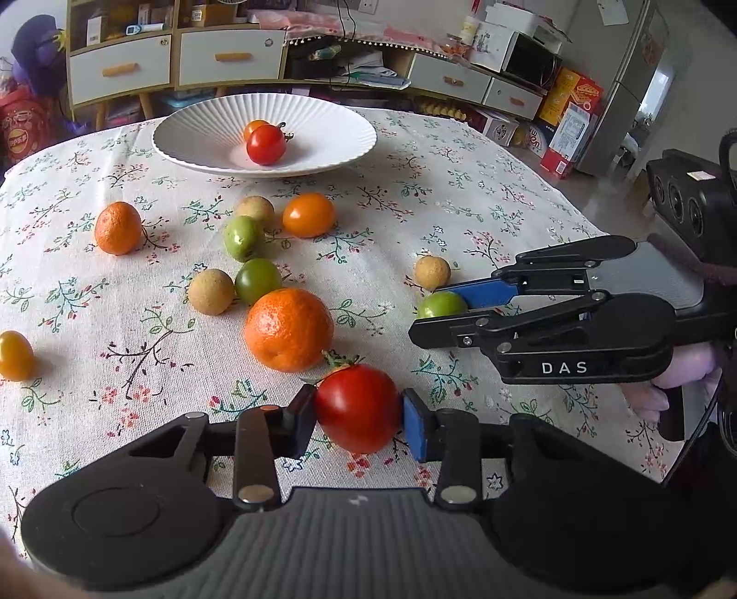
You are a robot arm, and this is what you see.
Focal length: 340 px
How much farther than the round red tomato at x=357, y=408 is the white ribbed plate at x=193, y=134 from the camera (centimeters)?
14.2

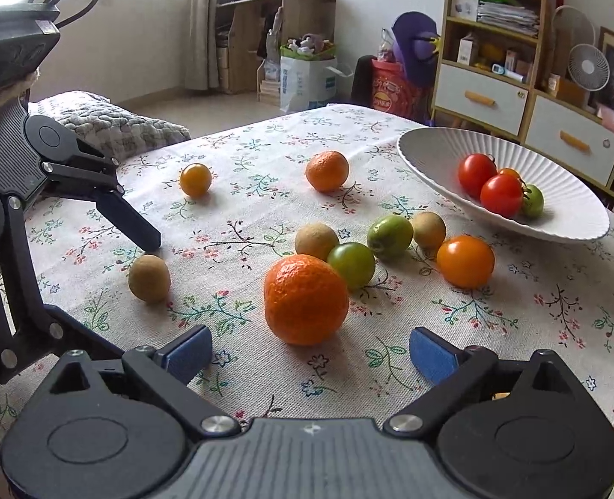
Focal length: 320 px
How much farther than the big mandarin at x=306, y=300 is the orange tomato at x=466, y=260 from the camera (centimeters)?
3.9

